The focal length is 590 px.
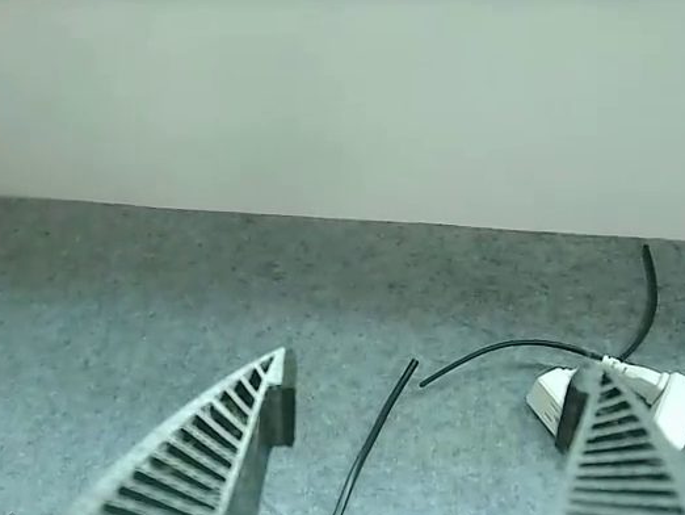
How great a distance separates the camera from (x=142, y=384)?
435 mm

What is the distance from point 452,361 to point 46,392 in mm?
297

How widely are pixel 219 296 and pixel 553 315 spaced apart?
26.0 cm

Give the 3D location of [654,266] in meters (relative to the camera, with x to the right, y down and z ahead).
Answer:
(0.241, 0.007, 0.461)

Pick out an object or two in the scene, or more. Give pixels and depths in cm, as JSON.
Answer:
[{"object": "white socket", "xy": [679, 403], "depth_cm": 35.8}]

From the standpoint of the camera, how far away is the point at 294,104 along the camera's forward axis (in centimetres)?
45.7

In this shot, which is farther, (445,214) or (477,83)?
(445,214)

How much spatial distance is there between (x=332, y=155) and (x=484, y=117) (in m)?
0.127

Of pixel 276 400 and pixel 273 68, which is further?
pixel 273 68

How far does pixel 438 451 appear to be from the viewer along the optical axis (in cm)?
38.3

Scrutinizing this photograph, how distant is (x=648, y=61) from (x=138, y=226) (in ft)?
1.407

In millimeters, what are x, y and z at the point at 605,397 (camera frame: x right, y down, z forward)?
(46, 25, 105)

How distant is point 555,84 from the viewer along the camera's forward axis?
398 millimetres

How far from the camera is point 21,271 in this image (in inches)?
20.60

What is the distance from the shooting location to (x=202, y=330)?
46.1cm

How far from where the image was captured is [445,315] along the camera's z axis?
450 millimetres

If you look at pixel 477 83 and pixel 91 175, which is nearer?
pixel 477 83

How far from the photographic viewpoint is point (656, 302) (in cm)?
43.8
